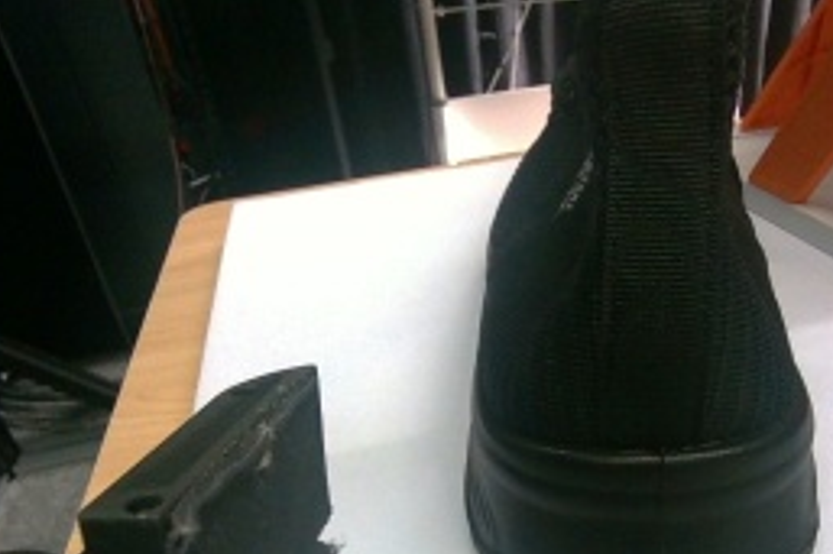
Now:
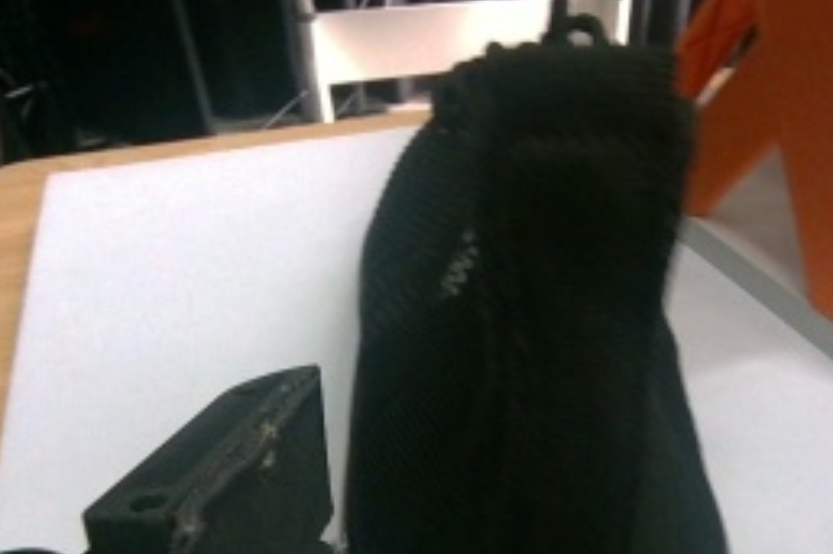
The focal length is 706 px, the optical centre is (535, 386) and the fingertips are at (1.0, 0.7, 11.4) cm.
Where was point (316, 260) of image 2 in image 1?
[450, 253]
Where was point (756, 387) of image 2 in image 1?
out of view
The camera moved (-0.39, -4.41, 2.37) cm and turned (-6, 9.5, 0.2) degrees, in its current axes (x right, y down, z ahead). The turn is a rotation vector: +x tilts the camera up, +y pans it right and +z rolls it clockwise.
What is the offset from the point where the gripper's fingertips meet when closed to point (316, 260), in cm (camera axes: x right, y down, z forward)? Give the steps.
Same point in image 1: (450, 253)
Lens distortion: small
Corrected for the turn = (450, 253) rotated by (6, -9.5, -0.2) degrees = (323, 169)
Shift in y = 169 - 260 = -91 px
Pixels from centre = 169 - 386 = -217 px
Depth = (focal length * move down - pixels from centre * move ahead) / shift = (706 * (-4.41) - (-217) * 2.37) / (-91) = (-3113.46 - (-514.29)) / (-91) = -2599.17 / (-91) = 28.6 cm
Right of the camera = (x - centre x) * depth / focal length = (316 - 535) * 28.6 / 706 = -8.9 cm
Down from the camera = (y - centre y) * depth / focal length = (260 - 386) * 28.6 / 706 = -5.1 cm
From the fingertips = (right, down, depth) - fingertips = (-8.9, -5.1, 28.6) - (1.0, 0.7, 11.4) = (-9.9, -5.8, 17.2) cm
Between the fingers? no
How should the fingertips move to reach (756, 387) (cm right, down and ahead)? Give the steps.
Same point in image 1: out of view, so can't triangulate
Depth: about 23.2 cm
Right of the camera = (x - centre x) * depth / focal length = (756 - 535) * 23.2 / 706 = 7.3 cm
Down from the camera = (y - centre y) * depth / focal length = (387 - 386) * 23.2 / 706 = 0.0 cm
From the fingertips = (right, down, depth) - fingertips = (7.3, 0.0, 23.2) - (1.0, 0.7, 11.4) = (6.3, -0.7, 11.8) cm
Between the fingers? no
